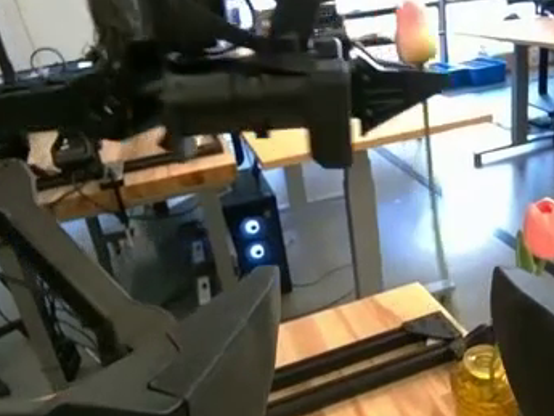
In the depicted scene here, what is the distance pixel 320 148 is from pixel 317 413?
41.0cm

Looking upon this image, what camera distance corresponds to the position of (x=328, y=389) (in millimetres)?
632

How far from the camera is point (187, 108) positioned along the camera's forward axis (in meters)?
0.380

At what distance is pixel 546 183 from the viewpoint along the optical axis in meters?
2.972

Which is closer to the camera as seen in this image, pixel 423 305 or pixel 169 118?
pixel 169 118

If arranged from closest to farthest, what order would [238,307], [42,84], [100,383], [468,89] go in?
[100,383]
[238,307]
[42,84]
[468,89]

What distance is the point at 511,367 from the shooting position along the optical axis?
0.092 meters

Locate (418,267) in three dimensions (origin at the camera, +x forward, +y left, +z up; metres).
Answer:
(2.411, -0.672, -0.280)

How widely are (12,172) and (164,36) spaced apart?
11.81 inches

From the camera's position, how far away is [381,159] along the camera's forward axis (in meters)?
3.814

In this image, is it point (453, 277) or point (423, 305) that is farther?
point (453, 277)

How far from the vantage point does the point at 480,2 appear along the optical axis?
13.579 feet

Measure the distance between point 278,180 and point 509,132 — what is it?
191.3cm

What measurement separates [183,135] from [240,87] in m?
0.058

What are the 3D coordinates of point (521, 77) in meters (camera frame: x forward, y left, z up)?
(3.335, -1.652, 0.884)

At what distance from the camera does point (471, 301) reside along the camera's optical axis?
2104mm

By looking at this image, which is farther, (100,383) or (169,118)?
(169,118)

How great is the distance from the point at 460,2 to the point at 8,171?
436.5 cm

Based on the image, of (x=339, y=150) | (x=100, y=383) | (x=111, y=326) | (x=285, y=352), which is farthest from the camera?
(x=285, y=352)

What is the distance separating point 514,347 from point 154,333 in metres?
0.509

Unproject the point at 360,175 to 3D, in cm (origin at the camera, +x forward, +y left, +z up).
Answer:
(185.9, -30.4, 11.6)

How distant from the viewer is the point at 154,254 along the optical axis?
106.82 inches

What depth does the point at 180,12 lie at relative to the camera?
1.169 ft
